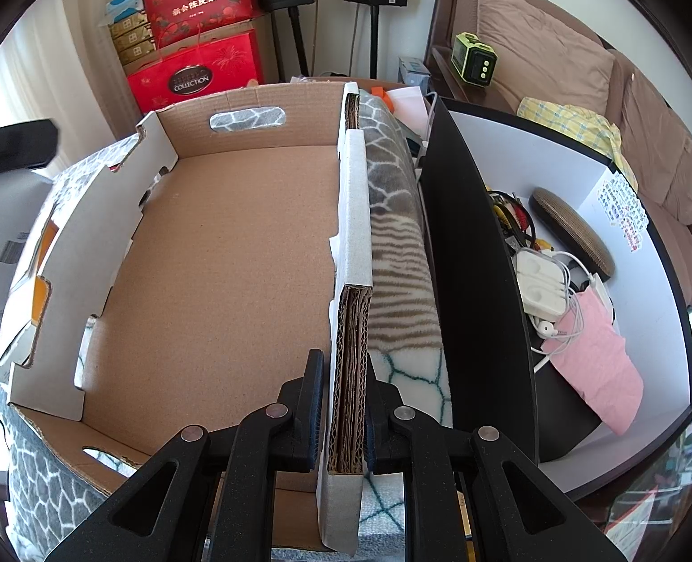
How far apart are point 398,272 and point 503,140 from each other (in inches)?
9.30

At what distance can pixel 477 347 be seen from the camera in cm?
14.7

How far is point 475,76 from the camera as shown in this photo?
362 millimetres

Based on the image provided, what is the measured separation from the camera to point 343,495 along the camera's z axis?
56 millimetres

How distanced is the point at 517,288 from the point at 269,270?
0.132 metres

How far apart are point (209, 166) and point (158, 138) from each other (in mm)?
59

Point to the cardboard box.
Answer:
[236, 266]

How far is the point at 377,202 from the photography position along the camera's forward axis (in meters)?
0.185

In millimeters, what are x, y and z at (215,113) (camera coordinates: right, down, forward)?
(-106, -139, 180)

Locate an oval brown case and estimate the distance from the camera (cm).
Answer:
(571, 230), 24.8 cm

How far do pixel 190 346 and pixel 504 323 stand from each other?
0.540 ft

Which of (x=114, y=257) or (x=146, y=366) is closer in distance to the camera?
(x=146, y=366)

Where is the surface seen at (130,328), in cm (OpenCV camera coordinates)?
(-13.4, 2.9, 13.3)

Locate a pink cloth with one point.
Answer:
[598,348]

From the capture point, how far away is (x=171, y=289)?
0.480ft

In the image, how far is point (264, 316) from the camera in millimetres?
140

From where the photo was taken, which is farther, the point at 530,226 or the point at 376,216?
the point at 530,226

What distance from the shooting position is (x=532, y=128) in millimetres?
227

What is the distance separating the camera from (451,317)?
0.638ft

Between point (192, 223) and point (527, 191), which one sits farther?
point (527, 191)
